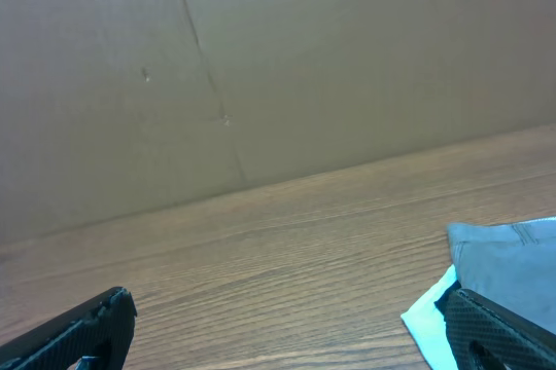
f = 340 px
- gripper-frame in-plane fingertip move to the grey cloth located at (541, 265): right: 23.6 centimeters, down: 12.9 centimeters
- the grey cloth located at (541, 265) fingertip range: 32.5 centimeters
